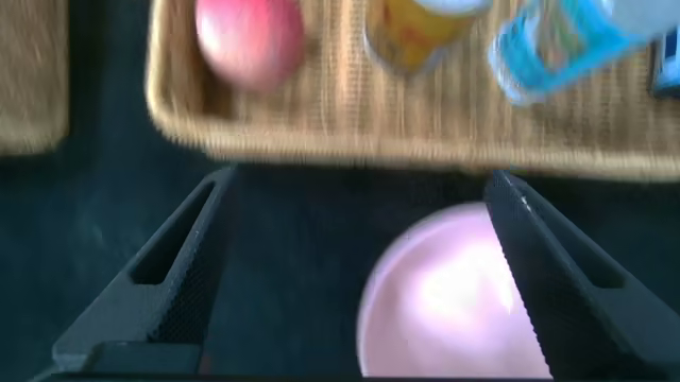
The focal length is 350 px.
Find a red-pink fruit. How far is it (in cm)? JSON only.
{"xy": [251, 30], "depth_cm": 20.3}
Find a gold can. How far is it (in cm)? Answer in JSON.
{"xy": [414, 28], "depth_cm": 19.1}
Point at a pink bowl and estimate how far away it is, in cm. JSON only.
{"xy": [444, 327], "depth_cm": 26.2}
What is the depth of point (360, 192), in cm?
26.4
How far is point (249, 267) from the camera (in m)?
0.260
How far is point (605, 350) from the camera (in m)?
0.069
